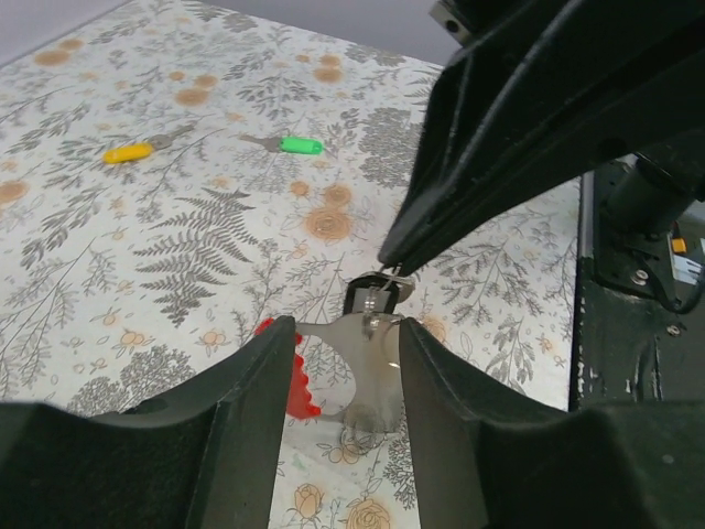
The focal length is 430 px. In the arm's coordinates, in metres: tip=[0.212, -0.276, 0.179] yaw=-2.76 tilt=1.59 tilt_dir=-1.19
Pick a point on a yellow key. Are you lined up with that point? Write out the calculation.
Yellow key: at (138, 151)
Where the gripper would land if it went straight down: (324, 466)
Gap right in the image: about -0.205 m
Gap up in the image: about 0.297 m
Image right, in the arm's axes = (cos(yaw), sin(yaw)) = (cos(-2.76), sin(-2.76)) = (-0.928, -0.372)
Image up, in the arm's axes = (-sin(yaw), cos(yaw)) = (0.372, -0.928)
Move = gap right * image right + gap up * image up = -0.205 * (-0.928, -0.372) + 0.297 * (0.372, -0.928) = (0.301, -0.199) m
Target = tip + move = (0.212, -0.276) + (0.301, -0.199) = (0.513, -0.475) m
Distance to move = sqrt(0.301^2 + (-0.199)^2) = 0.361 m
Lined up (within 0.02 m)? 0.361 >= 0.02, so no
